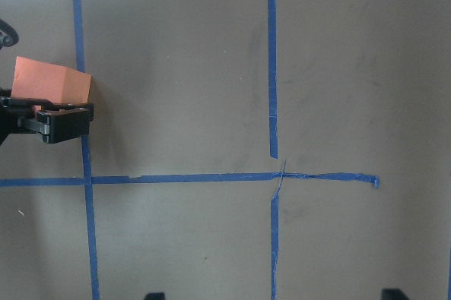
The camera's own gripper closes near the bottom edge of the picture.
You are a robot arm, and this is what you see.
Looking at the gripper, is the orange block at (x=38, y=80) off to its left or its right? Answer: Should be left.
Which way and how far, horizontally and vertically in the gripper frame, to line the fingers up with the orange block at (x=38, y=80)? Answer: Shift 0.241 m to the left and 0.135 m up.
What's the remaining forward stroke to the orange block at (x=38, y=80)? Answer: The orange block at (x=38, y=80) is 0.238 m ahead.
